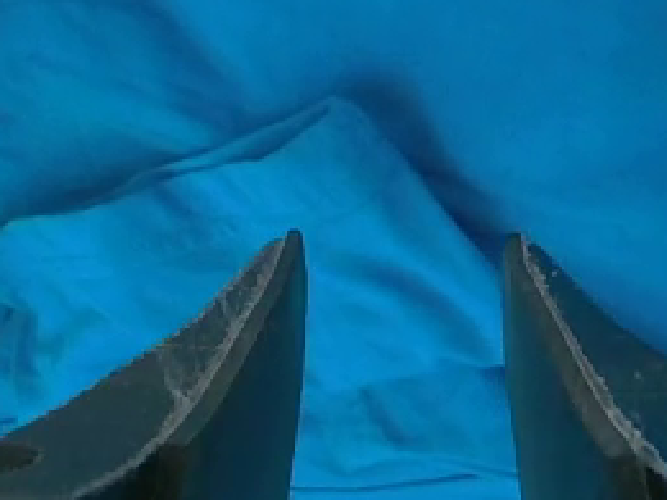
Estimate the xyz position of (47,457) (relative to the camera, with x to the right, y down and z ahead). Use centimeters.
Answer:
(-2.1, 1.5, 7.7)

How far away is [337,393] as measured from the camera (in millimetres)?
266

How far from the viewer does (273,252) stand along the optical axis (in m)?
0.14

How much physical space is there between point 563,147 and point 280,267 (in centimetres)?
10.3

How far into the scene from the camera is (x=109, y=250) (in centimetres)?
26.7

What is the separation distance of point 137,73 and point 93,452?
192mm

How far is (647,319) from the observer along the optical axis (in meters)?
0.22

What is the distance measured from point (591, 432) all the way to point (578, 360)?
1.8 cm

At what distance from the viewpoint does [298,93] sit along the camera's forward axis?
24.4 centimetres

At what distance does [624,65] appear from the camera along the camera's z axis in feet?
0.66

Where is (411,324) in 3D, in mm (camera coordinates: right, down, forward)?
(19, 17, 239)

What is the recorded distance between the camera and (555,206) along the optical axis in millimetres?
224

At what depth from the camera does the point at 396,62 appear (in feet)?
0.75

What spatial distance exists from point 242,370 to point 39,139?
20.6 centimetres

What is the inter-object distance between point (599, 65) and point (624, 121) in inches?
0.52

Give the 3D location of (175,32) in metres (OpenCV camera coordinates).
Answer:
(-0.040, -0.056, 0.254)

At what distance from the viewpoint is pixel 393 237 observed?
23.0cm
